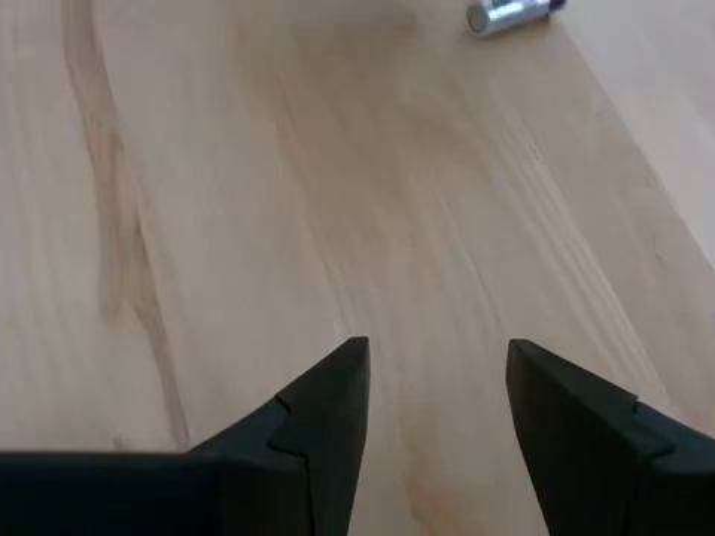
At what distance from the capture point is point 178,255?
0.133 meters

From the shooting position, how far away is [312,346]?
0.129 m

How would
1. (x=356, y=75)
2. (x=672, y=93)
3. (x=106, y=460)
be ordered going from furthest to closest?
1. (x=672, y=93)
2. (x=356, y=75)
3. (x=106, y=460)

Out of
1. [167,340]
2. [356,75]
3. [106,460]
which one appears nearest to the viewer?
[106,460]

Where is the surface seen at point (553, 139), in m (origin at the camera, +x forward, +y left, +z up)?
(0.175, -0.073, 0.048)

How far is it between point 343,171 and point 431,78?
0.055m

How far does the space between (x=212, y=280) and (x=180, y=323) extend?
14 mm

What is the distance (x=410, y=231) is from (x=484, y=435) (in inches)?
2.48

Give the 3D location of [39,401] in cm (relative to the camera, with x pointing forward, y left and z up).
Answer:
(11.4, 7.2, -3.0)

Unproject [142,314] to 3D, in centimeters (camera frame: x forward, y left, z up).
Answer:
(12.5, 5.4, -1.2)

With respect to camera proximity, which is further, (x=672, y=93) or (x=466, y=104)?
(x=672, y=93)

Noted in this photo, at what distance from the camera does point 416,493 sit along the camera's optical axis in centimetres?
11.9

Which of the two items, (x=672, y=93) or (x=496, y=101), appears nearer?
(x=496, y=101)

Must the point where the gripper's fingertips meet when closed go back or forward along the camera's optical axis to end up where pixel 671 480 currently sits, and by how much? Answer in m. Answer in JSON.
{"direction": "back", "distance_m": 0.057}

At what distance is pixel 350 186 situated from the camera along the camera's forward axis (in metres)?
0.151

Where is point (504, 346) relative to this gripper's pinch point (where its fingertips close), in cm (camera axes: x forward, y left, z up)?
(3.1, -2.4, -0.4)

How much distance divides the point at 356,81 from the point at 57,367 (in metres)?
0.123

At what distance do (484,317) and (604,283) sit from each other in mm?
46

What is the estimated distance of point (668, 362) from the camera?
146 mm

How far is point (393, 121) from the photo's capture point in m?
0.164

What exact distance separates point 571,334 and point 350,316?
69 mm

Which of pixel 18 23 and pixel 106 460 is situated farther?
pixel 18 23

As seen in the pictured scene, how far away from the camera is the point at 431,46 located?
182 millimetres

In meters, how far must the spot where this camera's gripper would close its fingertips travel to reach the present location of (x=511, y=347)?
0.016

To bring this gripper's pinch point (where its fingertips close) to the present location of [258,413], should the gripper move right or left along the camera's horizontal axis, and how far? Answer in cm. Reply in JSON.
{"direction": "left", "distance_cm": 3.3}

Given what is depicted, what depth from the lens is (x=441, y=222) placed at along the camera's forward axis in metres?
0.152

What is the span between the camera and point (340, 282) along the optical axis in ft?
0.452
